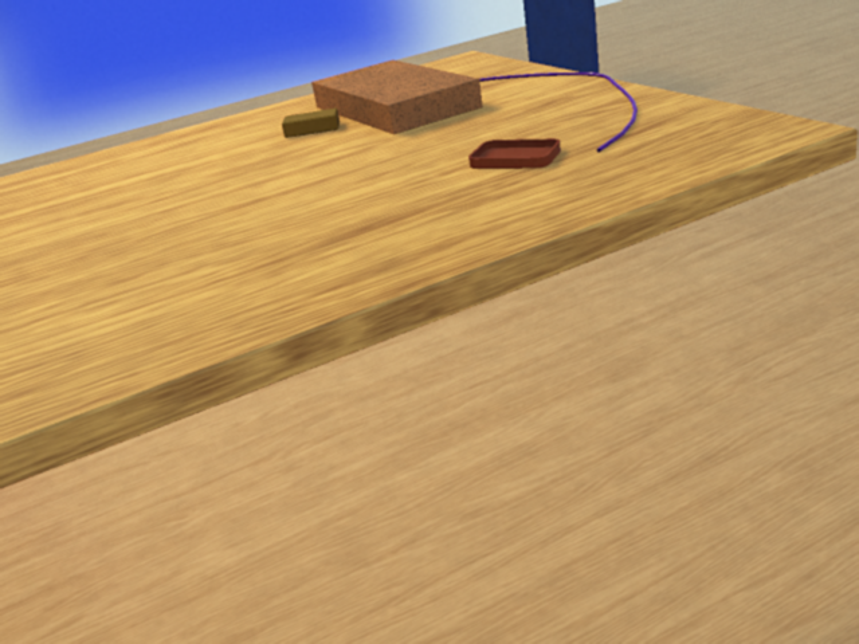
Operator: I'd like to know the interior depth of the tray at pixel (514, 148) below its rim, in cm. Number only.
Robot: 0.8
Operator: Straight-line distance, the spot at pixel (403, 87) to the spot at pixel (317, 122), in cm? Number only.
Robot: 10.8
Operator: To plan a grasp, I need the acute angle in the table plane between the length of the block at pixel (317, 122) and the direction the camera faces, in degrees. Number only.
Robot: 87
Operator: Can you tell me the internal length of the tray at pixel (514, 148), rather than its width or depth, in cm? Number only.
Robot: 7.5
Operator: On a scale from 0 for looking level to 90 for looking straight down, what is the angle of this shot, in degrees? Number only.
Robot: 27
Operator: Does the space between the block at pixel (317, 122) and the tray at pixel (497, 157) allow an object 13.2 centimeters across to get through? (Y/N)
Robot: Y
